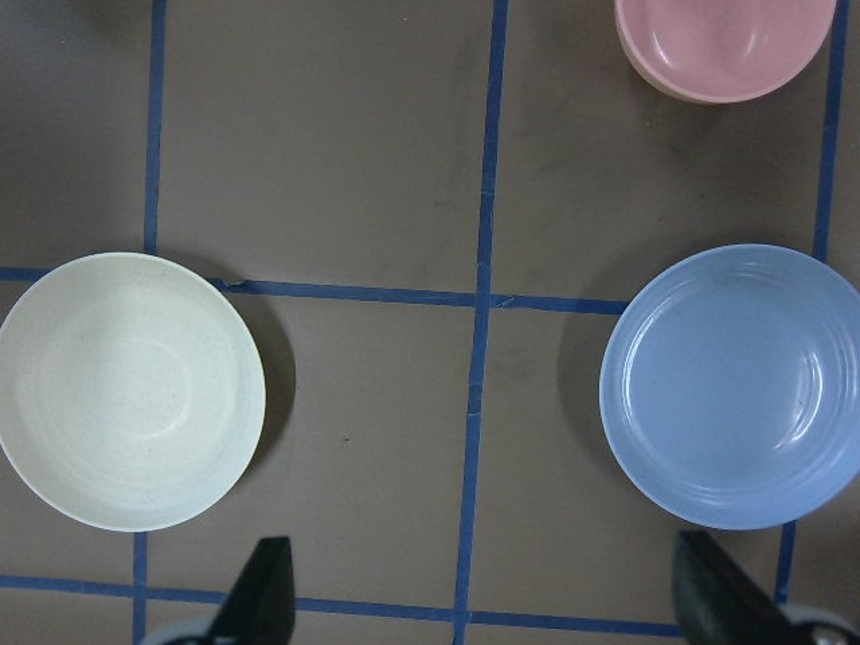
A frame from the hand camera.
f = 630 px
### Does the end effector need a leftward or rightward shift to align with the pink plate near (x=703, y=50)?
right

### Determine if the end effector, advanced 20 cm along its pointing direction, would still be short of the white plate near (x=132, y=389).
yes

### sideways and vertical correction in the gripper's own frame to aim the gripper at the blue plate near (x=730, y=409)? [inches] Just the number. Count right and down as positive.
[8.0, 1.5]

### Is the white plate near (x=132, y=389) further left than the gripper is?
yes

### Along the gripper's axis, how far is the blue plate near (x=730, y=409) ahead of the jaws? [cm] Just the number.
29.2

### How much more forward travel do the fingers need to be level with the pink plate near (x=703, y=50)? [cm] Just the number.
30.0

